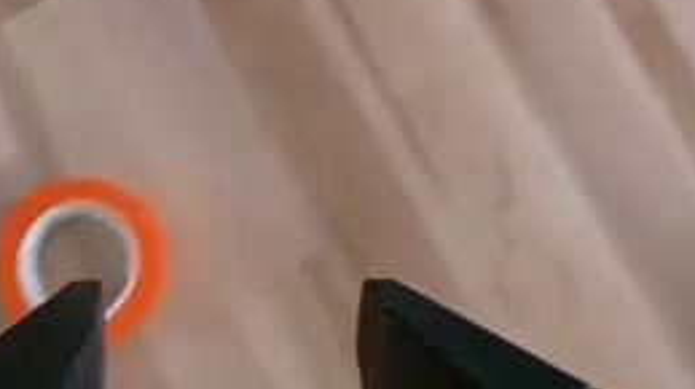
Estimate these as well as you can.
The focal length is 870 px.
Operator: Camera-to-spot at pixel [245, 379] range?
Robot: roughly 32.8 cm
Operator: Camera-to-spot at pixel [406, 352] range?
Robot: roughly 9.3 cm
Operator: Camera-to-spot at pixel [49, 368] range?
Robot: roughly 7.7 cm
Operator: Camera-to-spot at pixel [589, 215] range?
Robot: roughly 35.1 cm
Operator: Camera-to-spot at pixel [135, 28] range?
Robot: roughly 33.1 cm
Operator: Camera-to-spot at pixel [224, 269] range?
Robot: roughly 33.0 cm
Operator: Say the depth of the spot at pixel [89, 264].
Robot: roughly 30.8 cm
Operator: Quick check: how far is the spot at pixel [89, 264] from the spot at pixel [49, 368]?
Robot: roughly 24.1 cm
